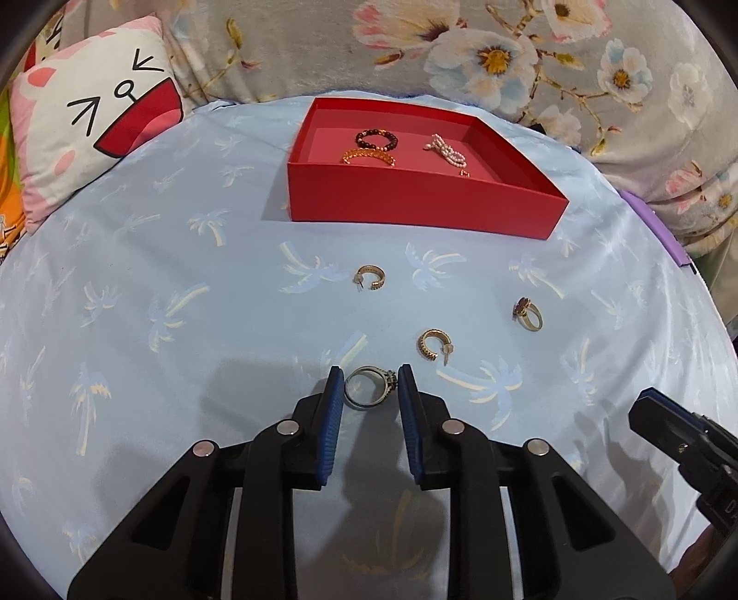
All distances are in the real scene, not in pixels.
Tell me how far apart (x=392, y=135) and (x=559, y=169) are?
11.54 inches

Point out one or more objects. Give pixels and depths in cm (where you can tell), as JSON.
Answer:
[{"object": "open red box", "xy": [415, 203], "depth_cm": 20.2}, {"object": "cartoon-face cushion", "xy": [92, 116]}, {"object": "gold hoop earring", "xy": [434, 344]}, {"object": "floral blanket", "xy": [461, 56]}, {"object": "silver ring", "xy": [370, 387]}, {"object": "dark bead bracelet", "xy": [376, 139]}]

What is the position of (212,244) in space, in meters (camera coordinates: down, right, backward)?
(-0.040, -0.114, -0.182)

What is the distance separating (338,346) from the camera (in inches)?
5.65

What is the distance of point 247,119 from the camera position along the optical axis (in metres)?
0.337

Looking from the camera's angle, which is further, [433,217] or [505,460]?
[433,217]

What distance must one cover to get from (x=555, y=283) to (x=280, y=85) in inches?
21.88

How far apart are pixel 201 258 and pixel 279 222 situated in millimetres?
65

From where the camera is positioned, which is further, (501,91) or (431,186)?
(501,91)

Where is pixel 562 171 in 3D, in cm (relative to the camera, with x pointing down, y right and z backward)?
(-21.7, 32.7, -36.2)

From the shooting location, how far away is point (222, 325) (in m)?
0.142

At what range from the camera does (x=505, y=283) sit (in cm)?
19.0

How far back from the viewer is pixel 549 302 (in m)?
0.184

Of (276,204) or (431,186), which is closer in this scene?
(431,186)

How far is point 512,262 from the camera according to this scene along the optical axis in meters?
0.208

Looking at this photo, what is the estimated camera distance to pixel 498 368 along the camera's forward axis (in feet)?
0.475

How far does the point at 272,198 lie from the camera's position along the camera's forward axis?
0.225 m

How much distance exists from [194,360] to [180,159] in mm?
301
